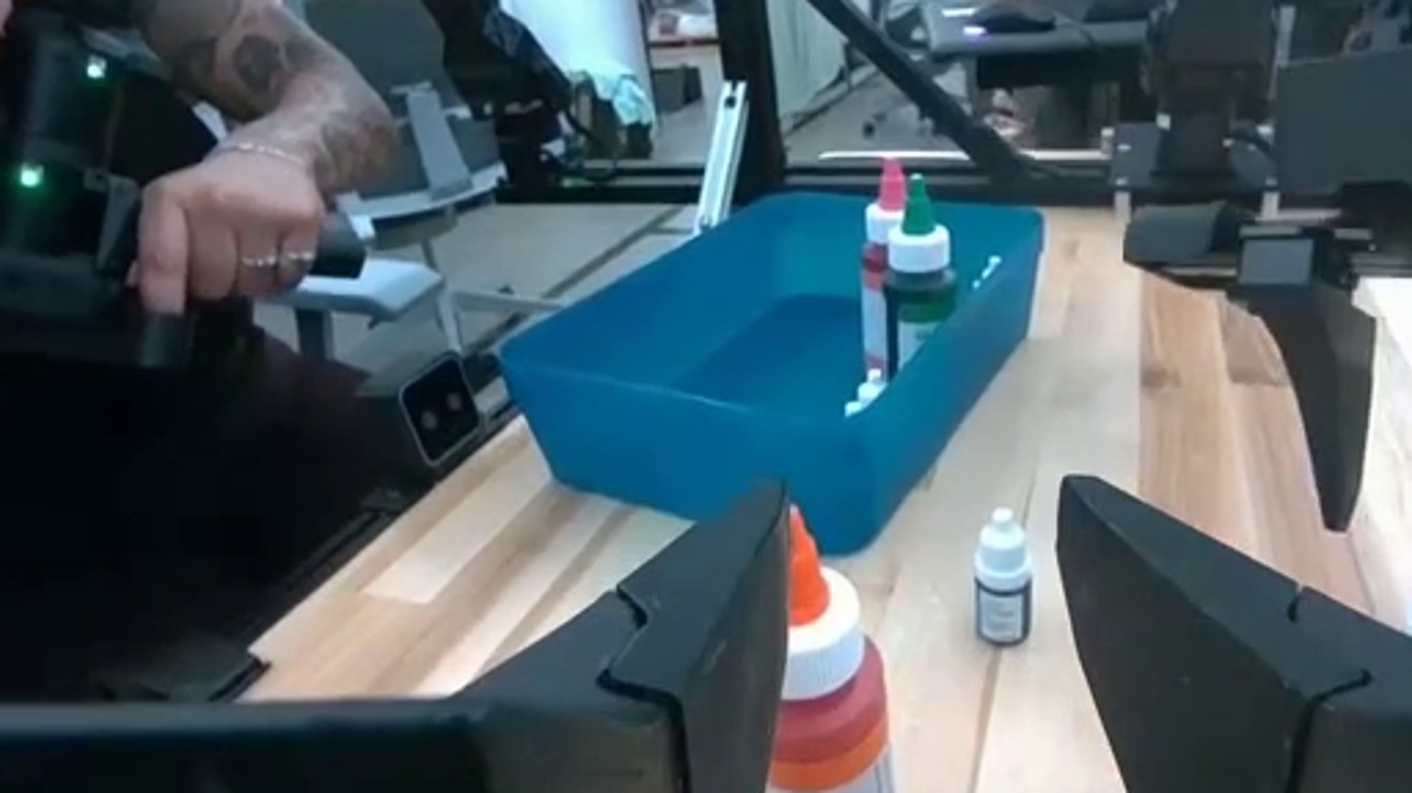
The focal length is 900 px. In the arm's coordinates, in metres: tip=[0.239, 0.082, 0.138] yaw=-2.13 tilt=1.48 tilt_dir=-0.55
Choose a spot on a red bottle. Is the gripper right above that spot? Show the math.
Red bottle: at (824, 678)
Going straight down, the gripper lands: below the image
Error right in the image ≈ -0.016 m
Error up in the image ≈ 0.050 m
Image right, in the arm's axes = (cos(yaw), sin(yaw)) = (cos(-2.13), sin(-2.13)) = (-0.531, -0.848)
Image up, in the arm's axes = (-sin(yaw), cos(yaw)) = (0.848, -0.531)
Move = error right · image right + error up · image up = -0.016 · (-0.531, -0.848) + 0.050 · (0.848, -0.531) = (0.051, -0.013) m
New position = tip + move = (0.239, 0.082) + (0.051, -0.013) = (0.290, 0.069) m
Length of the move = √(0.051² + (-0.013)²) = 0.053 m
Lined up (within 0.02 m)? 0.053 ≥ 0.02, so no
